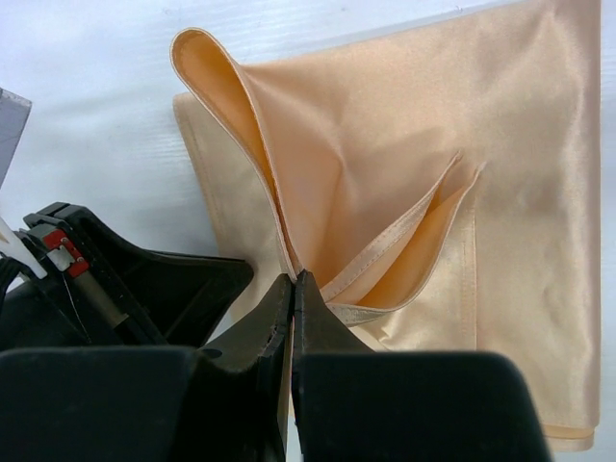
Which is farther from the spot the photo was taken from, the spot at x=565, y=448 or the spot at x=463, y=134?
spot at x=565, y=448
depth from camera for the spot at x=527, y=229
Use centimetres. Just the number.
22.3
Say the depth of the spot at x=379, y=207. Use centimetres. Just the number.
22.9
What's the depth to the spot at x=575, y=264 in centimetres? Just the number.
22.3
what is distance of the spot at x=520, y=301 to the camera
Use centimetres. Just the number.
23.4
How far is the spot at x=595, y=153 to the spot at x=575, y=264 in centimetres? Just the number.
6.4
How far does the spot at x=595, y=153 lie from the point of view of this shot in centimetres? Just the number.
20.8
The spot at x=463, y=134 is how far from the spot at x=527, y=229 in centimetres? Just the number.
6.9
